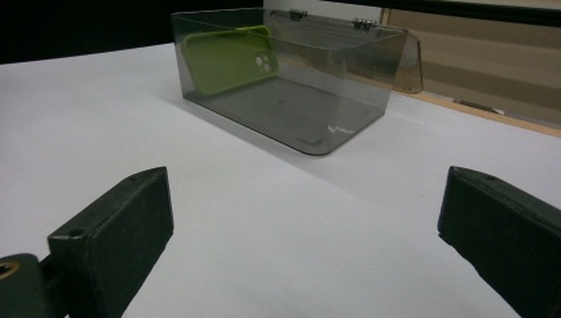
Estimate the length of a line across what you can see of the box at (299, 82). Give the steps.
Actual span ≈ 25.0 cm
Endpoints: (179, 66), (389, 94)
Span in pixels = √((389 - 179)² + (94 - 66)²) = 212 px
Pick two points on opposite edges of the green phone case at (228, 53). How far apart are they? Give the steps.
Actual span ≈ 5.3 cm
Endpoints: (222, 31), (238, 86)
Span in pixels = √((238 - 222)² + (86 - 31)²) = 57 px
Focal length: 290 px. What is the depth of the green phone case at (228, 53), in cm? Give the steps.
Depth = focal length × actual span / span in pixels = 290 × 5.3 / 57 = 27.0 cm
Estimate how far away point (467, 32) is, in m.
1.189
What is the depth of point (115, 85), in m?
0.405
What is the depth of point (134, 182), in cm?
7.9
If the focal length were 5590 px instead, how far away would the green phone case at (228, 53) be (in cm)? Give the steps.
Depth = focal length × actual span / span in pixels = 5590 × 5.3 / 57 = 519.8 cm
